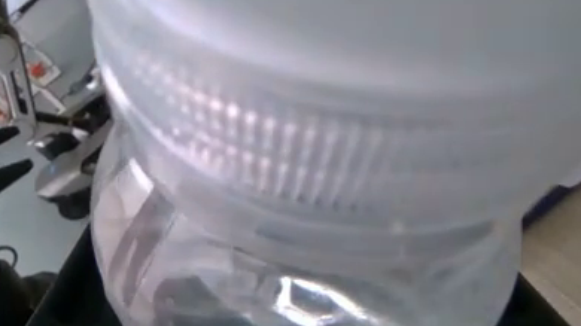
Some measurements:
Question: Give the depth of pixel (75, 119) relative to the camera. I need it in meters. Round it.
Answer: 1.98 m

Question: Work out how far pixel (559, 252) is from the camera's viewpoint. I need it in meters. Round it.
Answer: 0.41 m

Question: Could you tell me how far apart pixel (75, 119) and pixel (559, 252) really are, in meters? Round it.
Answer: 1.96 m

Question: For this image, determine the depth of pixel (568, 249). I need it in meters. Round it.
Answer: 0.41 m

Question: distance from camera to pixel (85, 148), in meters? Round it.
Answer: 1.90 m

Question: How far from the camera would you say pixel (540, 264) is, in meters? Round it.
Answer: 0.41 m

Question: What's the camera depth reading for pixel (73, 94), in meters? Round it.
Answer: 2.57 m

